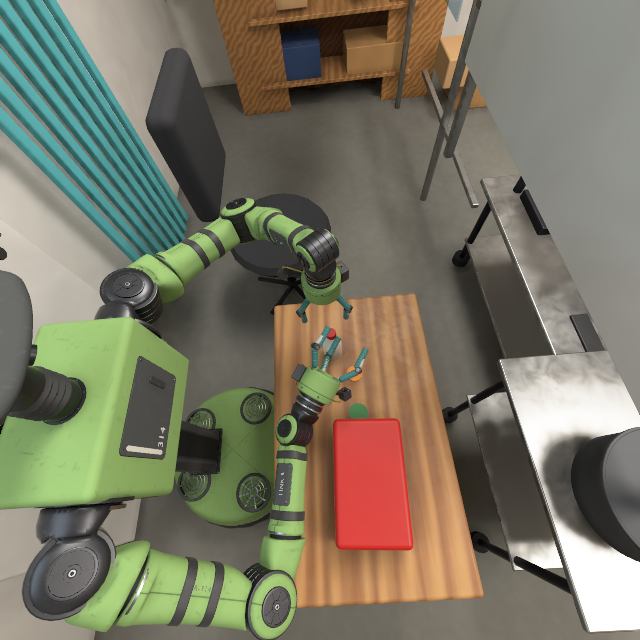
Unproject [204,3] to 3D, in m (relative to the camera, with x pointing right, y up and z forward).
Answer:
(-0.891, 2.442, 2.450)

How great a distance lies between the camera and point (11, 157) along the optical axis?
1100mm

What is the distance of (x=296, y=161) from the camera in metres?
2.42

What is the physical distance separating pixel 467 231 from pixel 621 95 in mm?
1478

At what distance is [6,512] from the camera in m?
0.89

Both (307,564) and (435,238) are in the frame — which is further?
(435,238)

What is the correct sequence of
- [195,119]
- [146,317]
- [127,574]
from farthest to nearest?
[195,119], [146,317], [127,574]

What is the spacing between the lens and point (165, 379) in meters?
0.61

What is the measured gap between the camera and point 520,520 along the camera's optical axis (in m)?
1.04

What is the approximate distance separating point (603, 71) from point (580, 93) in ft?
0.19

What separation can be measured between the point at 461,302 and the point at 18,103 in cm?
202.7

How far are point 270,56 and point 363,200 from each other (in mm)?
1317

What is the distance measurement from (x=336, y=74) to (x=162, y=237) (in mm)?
1907

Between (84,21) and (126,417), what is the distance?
206.6 centimetres

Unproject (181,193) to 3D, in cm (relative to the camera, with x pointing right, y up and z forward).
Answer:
(-102.9, 94.0, 235.8)

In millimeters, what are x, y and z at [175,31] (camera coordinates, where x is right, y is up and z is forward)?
(-1172, 2340, 2575)

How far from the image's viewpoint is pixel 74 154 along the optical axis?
1.25 meters

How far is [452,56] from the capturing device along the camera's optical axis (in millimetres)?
2080

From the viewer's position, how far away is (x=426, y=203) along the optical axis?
2.15 meters

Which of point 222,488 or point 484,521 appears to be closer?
point 222,488

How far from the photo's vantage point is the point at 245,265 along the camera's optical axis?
1388 mm

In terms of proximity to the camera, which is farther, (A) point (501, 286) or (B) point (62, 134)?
(A) point (501, 286)

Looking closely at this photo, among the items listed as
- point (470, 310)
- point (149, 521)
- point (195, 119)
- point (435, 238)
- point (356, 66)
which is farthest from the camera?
point (356, 66)
